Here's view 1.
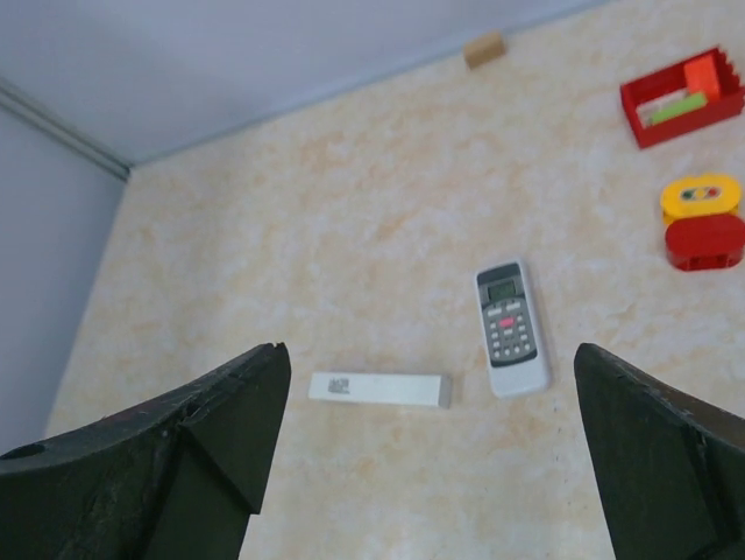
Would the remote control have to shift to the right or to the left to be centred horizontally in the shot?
Left.
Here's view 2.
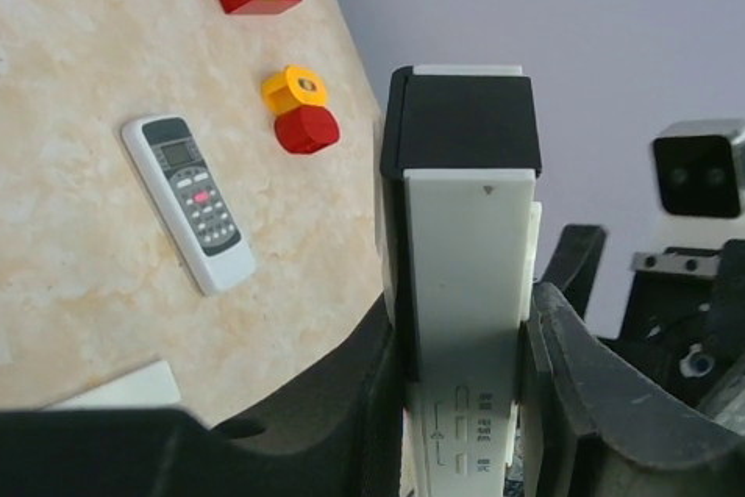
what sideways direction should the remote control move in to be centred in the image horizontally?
Right.
